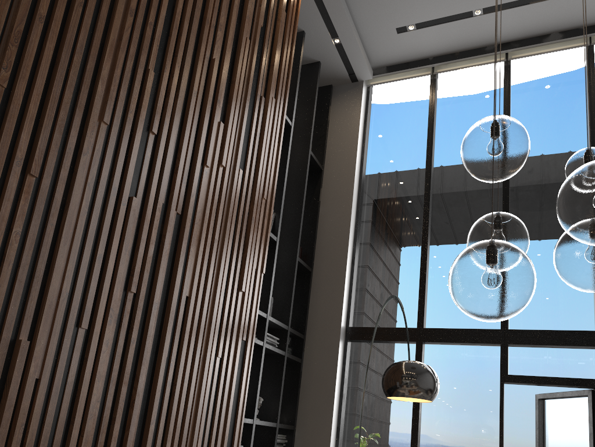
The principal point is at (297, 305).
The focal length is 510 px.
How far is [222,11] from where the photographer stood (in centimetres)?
401

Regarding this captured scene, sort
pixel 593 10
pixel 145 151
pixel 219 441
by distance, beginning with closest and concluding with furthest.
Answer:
1. pixel 145 151
2. pixel 219 441
3. pixel 593 10

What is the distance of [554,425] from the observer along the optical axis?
5.31 meters

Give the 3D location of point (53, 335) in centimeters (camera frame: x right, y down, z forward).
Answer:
(-124, 15, 258)

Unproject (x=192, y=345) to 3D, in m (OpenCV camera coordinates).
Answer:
(-0.75, 0.28, 3.63)

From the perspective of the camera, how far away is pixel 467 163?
1.87m

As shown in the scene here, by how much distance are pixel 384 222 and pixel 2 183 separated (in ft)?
15.0

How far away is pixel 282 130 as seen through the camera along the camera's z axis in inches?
196

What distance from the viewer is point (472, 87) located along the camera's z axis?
20.4ft

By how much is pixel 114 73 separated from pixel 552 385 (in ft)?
14.9

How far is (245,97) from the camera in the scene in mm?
4343

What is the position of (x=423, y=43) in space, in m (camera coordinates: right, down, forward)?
(1.52, -3.17, 6.14)

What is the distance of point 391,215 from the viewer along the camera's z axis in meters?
6.20

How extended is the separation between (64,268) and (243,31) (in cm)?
276

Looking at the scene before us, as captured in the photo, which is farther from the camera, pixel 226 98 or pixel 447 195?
pixel 447 195

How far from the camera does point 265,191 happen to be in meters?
4.65

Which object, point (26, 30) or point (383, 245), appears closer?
point (26, 30)

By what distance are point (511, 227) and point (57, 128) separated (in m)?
2.24

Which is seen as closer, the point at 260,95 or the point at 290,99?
the point at 260,95

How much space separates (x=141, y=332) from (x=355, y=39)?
4575 mm

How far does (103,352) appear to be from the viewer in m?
2.87

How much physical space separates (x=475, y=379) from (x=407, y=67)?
3.98 m

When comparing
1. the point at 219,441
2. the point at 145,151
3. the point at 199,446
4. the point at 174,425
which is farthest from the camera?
the point at 219,441
